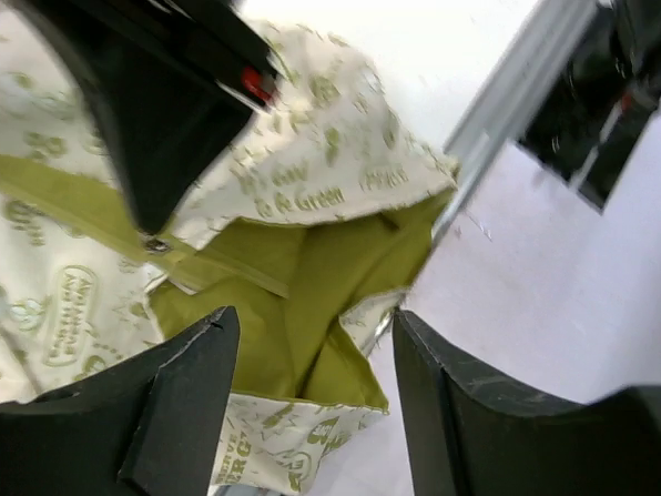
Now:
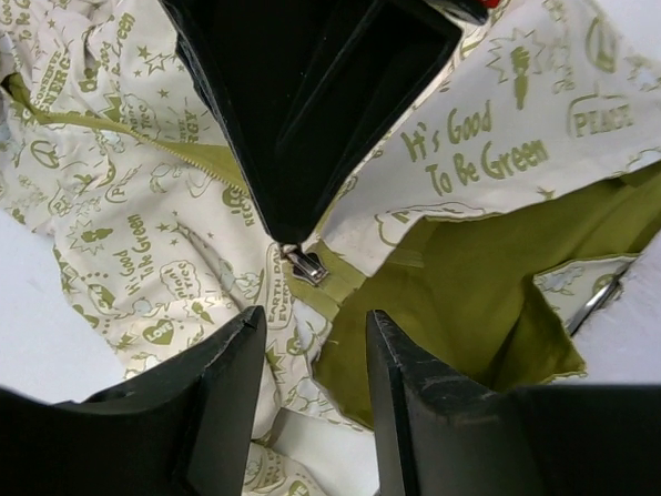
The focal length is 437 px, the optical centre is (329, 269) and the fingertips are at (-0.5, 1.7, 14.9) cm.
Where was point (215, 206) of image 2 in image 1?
out of view
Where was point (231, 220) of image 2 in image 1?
[12, 236]
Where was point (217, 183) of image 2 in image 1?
out of view
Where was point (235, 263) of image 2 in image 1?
[12, 287]
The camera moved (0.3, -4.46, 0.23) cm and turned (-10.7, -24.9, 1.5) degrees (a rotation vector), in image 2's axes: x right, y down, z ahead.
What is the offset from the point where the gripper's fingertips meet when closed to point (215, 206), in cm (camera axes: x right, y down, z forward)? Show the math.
In image 1: out of view, so can't triangulate
Depth by eye: about 38.6 cm
Right of the camera = (x - centre x) * depth / focal length = (215 - 329) * 38.6 / 437 = -10.1 cm
Down from the camera = (y - centre y) * depth / focal length = (206 - 269) * 38.6 / 437 = -5.6 cm
Offset = (right, down, depth) - fingertips = (-10.1, -5.6, 38.6) - (-0.5, 1.7, 14.9) = (-9.6, -7.3, 23.7) cm
Between the fingers? no
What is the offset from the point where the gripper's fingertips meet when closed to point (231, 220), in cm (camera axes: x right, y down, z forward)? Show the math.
In image 1: (12, 236)
Lens distortion: small
Corrected for the turn = (12, 236) rotated by (10.7, 24.9, -1.5) degrees = (238, 169)
Disparity in y = 169 - 220 = -51 px
Pixels from centre = 169 - 269 = -100 px
Depth = (focal length * move down - pixels from centre * move ahead) / disparity = (437 * (-4.46) - (-100) * 0.23) / (-51) = (-1949.02 - (-23)) / (-51) = -1926.02 / (-51) = 37.8 cm
Right of the camera = (x - centre x) * depth / focal length = (231 - 329) * 37.8 / 437 = -8.5 cm
Down from the camera = (y - centre y) * depth / focal length = (220 - 269) * 37.8 / 437 = -4.2 cm
Offset = (right, down, depth) - fingertips = (-8.5, -4.2, 37.8) - (-0.5, 1.7, 14.9) = (-8.0, -5.9, 22.9) cm
Between the fingers? no
